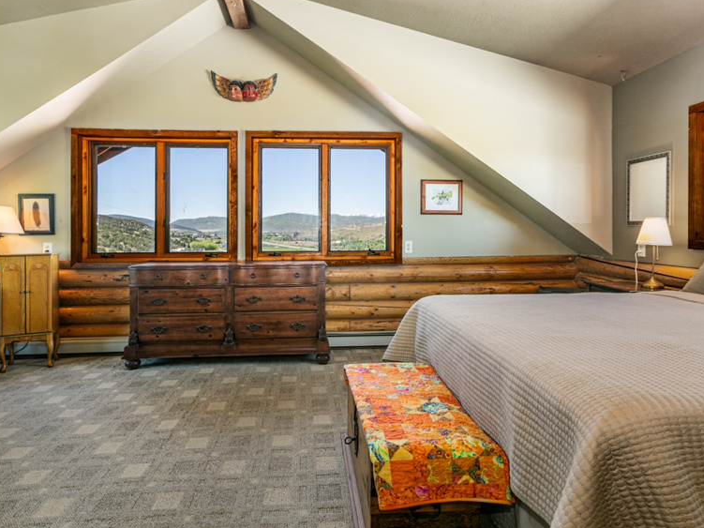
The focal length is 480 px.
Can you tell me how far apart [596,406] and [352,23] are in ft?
13.7

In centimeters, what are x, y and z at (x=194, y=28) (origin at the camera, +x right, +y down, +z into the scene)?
(-150, -224, 464)

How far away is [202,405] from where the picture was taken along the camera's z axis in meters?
3.30

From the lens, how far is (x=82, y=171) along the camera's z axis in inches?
191

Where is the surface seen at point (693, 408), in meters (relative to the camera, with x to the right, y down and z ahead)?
(0.84, 0.36, 1.18)

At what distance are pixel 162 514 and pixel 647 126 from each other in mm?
4860

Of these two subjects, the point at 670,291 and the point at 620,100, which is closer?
the point at 670,291

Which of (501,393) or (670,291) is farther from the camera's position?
(670,291)

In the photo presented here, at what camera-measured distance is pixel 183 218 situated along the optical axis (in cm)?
502

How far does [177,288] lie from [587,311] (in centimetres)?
334

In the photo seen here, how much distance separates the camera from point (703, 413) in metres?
1.17

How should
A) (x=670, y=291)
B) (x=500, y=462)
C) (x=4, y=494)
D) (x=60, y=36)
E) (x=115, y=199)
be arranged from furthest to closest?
(x=115, y=199), (x=60, y=36), (x=670, y=291), (x=4, y=494), (x=500, y=462)

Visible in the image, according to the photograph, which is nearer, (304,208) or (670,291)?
(670,291)

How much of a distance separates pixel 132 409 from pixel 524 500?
8.91 ft

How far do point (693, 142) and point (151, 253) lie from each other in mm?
5034

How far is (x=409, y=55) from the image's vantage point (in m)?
4.52

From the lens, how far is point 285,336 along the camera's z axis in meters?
4.44

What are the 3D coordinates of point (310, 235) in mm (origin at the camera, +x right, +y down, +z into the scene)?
(-447, -299, 5183)

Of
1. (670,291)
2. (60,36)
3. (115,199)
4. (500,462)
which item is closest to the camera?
(500,462)

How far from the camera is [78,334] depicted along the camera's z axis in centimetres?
476

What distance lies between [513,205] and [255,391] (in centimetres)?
342

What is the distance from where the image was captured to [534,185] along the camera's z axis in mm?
4739

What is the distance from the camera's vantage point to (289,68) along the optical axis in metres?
5.06
